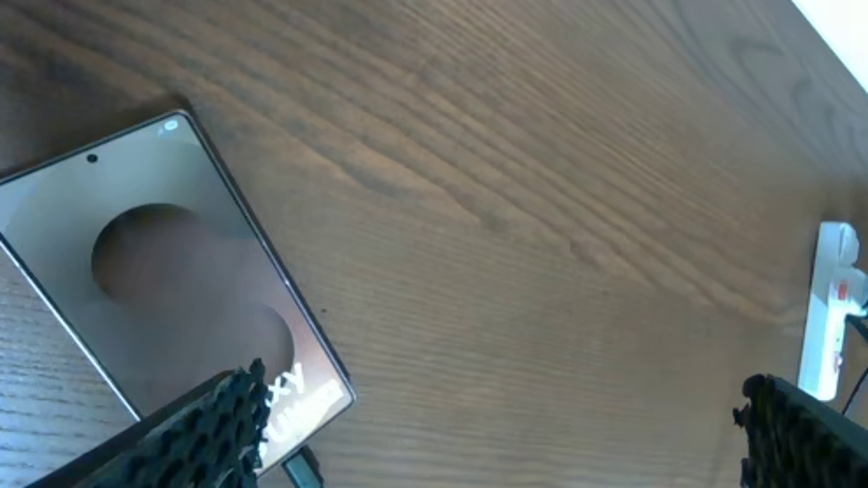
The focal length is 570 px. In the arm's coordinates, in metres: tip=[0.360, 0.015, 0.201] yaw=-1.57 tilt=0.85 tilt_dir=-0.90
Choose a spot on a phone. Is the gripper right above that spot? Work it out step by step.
Phone: at (121, 223)
Going straight down, the gripper lands at: (207, 288)
Error right in the image ~ -0.032 m
Error up in the image ~ 0.028 m
Image right, in the arm's axes = (cos(yaw), sin(yaw)) = (cos(-1.57), sin(-1.57)) = (0.001, -1.000)
Image up, in the arm's axes = (-sin(yaw), cos(yaw)) = (1.000, 0.001)
Move = error right * image right + error up * image up = -0.032 * (0.001, -1.000) + 0.028 * (1.000, 0.001) = (0.028, 0.032) m
Goal = tip + move = (0.360, 0.015) + (0.028, 0.032) = (0.388, 0.047) m
Distance to move = sqrt(0.028**2 + 0.032**2) = 0.043 m
Lined up (within 0.02 m)? 0.043 >= 0.02, so no
